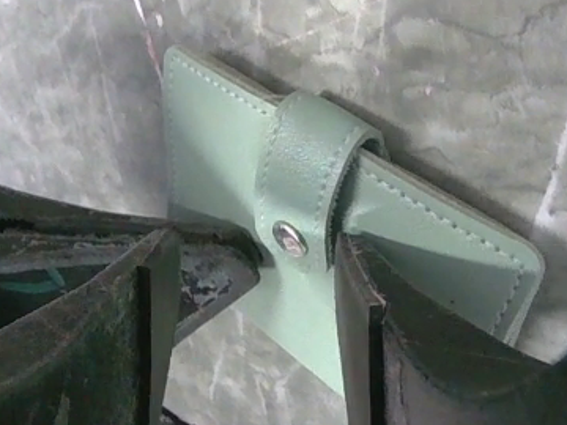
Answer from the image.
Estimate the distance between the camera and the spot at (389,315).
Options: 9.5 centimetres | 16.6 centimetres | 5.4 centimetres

9.5 centimetres

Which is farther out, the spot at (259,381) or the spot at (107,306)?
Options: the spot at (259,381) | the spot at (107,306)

the spot at (259,381)

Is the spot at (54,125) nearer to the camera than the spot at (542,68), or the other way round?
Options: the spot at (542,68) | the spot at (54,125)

the spot at (542,68)

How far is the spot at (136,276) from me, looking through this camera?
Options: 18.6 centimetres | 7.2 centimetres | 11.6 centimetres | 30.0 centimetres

11.6 centimetres

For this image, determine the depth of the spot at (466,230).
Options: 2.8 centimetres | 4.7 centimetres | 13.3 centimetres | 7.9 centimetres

13.3 centimetres

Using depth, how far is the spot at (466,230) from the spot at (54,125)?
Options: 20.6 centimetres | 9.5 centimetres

20.6 centimetres

